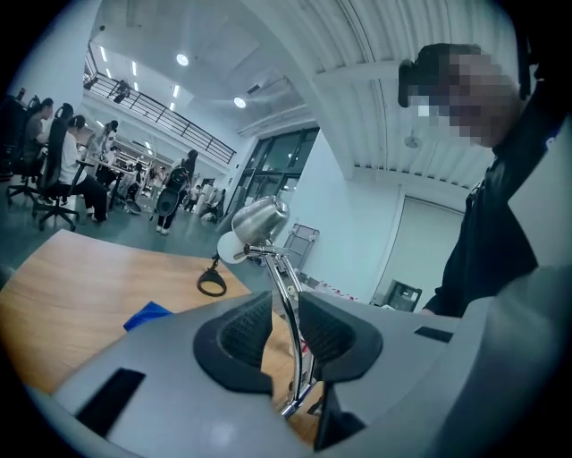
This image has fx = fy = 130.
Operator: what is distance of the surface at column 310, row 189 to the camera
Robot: I'd estimate 307.3 cm.
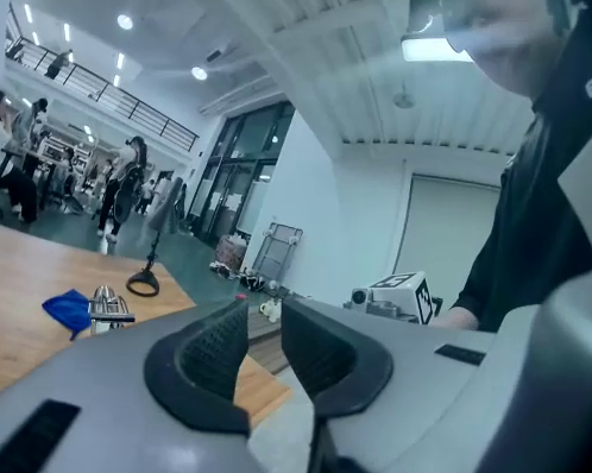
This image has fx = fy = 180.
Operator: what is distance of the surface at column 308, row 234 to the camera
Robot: I'd estimate 277.8 cm.
